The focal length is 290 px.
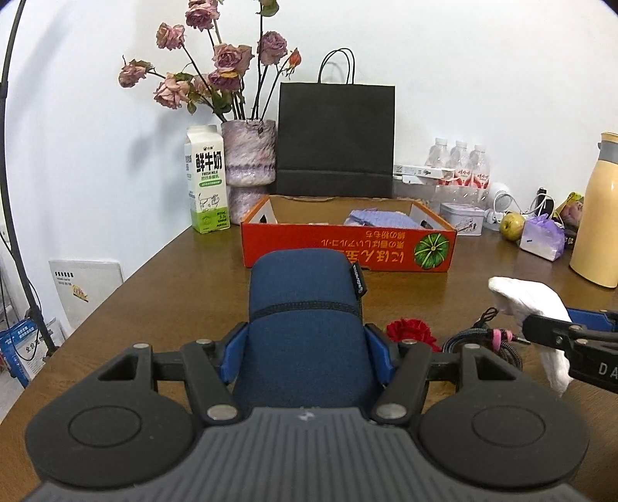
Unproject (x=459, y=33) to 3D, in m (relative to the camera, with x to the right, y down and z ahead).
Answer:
(0.426, -0.628, 0.535)

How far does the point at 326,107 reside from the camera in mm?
558

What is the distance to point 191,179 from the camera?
56.3 cm

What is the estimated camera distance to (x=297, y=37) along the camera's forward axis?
1.892 ft

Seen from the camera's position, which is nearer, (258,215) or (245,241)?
(245,241)

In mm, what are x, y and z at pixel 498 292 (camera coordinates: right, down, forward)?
(138, 25, 174)

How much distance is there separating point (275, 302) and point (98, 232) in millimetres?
942

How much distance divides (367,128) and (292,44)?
1.030 feet

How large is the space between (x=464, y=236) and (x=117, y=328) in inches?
27.24

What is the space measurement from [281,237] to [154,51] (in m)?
0.703

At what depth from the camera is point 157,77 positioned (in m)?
0.610

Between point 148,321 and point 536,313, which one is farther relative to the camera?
point 148,321

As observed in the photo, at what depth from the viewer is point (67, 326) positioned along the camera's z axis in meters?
0.940

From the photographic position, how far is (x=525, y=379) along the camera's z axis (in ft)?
0.198

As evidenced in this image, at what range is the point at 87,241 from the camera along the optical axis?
794 millimetres

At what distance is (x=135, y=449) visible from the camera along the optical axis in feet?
0.132

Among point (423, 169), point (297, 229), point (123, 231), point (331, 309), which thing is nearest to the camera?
point (331, 309)

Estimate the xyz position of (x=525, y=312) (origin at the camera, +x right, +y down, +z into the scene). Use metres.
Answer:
(0.151, 0.038, 0.155)

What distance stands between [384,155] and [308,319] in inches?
21.11

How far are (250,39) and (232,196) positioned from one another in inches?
16.75

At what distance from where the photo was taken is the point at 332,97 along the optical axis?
549 mm

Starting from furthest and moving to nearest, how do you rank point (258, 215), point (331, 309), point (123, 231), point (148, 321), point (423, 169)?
point (123, 231)
point (423, 169)
point (258, 215)
point (148, 321)
point (331, 309)

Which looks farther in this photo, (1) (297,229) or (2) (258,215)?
(2) (258,215)
